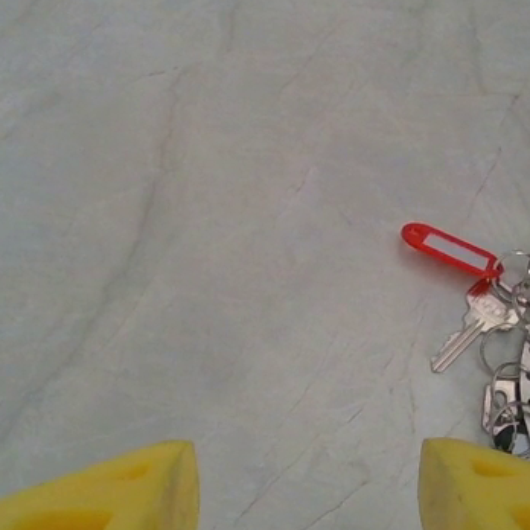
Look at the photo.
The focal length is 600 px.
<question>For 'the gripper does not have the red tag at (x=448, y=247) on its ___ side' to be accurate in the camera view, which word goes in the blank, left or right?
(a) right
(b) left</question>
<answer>b</answer>
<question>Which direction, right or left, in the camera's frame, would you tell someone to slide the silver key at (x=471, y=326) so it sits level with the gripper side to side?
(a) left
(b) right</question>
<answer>a</answer>
